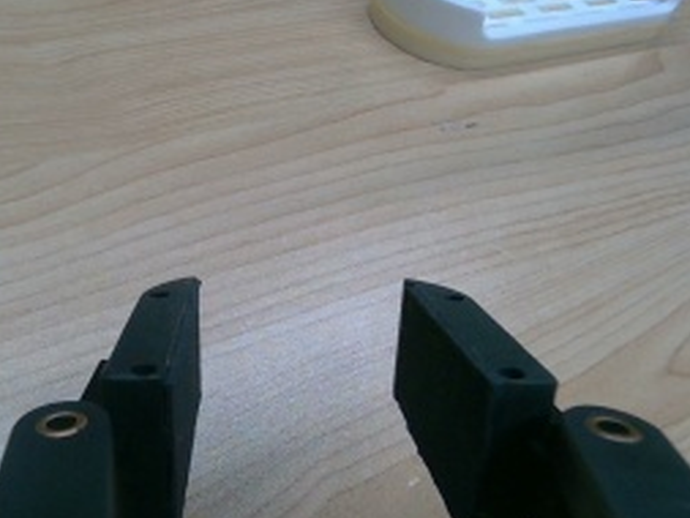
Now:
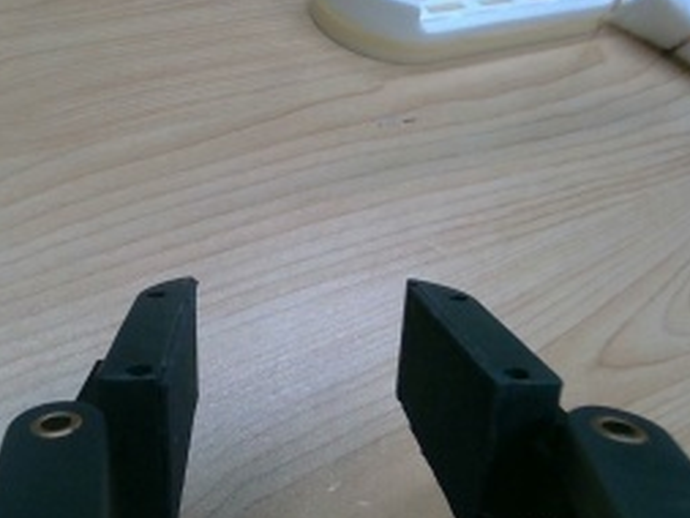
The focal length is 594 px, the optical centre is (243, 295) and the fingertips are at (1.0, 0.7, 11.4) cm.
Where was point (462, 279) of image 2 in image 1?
[528, 284]
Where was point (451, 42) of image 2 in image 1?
[512, 48]
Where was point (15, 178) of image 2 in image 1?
[93, 172]
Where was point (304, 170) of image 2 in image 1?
[370, 172]
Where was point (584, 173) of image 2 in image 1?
[647, 181]
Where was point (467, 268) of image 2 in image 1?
[534, 273]
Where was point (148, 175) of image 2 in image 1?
[221, 173]
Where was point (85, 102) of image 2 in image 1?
[157, 100]
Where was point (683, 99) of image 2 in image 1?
out of view
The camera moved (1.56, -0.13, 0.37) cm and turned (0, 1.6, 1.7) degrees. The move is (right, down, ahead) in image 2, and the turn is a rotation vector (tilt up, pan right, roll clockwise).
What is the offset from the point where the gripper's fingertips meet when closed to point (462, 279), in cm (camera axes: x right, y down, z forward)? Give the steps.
Match in image 1: (528, 284)
Lens distortion: small
With the camera's turn undone = (528, 284) rotated by (0, -1.6, -1.7) degrees = (507, 276)
Disparity in x = 507 - 462 = 45 px
Pixels from centre = 507 - 243 = 264 px
Depth = (focal length * move right - pixels from centre * move ahead) / disparity = (594 * 1.56 - 264 * 0.37) / 45 = (926.64 - 97.68) / 45 = 828.96 / 45 = 18.4 cm
Right of the camera = (x - centre x) * depth / focal length = (462 - 243) * 18.4 / 594 = 6.8 cm
Down from the camera = (y - centre y) * depth / focal length = (279 - 295) * 18.4 / 594 = -0.5 cm
From the fingertips = (right, down, depth) - fingertips = (6.8, -0.5, 18.4) - (1.0, 0.7, 11.4) = (5.8, -1.2, 7.0) cm
Would the fingertips close on that exact spot? no
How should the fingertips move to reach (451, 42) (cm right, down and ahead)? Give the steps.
Match in image 1: (512, 48)
Lens distortion: small
With the camera's turn undone = (512, 48) rotated by (0, -1.6, -1.7) degrees = (485, 43)
Disparity in x = 485 - 451 = 34 px
Pixels from centre = 485 - 243 = 242 px
Depth = (focal length * move right - pixels from centre * move ahead) / disparity = (594 * 1.56 - 242 * 0.37) / 34 = (926.64 - 89.54) / 34 = 837.1 / 34 = 24.6 cm
Right of the camera = (x - centre x) * depth / focal length = (451 - 243) * 24.6 / 594 = 8.6 cm
Down from the camera = (y - centre y) * depth / focal length = (42 - 295) * 24.6 / 594 = -10.5 cm
From the fingertips = (right, down, depth) - fingertips = (8.6, -10.5, 24.6) - (1.0, 0.7, 11.4) = (7.6, -11.2, 13.2) cm
Would the fingertips close on that exact spot? no
